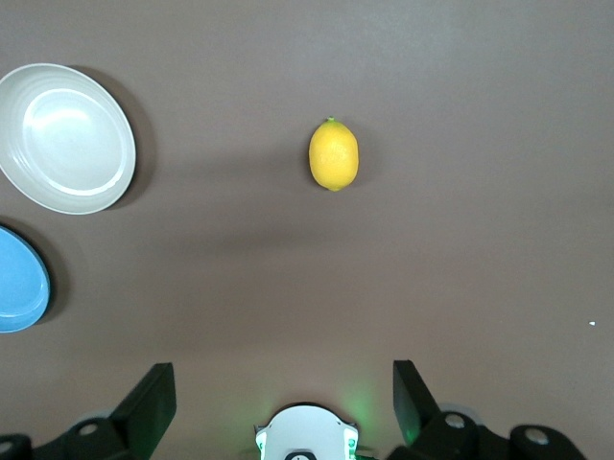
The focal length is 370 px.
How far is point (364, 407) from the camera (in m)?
0.668
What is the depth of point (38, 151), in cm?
51.9
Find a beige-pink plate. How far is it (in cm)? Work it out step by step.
Pixel: (64, 138)
Opposite edges: (68, 67), (68, 214)
Size in the image = 214 - 67 = 147 px
True size ≈ 20.1 cm
Distance from the camera = focal length · true size / size in the image = 370 · 20.1 / 147 = 50.6 cm
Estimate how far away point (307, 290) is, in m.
0.589
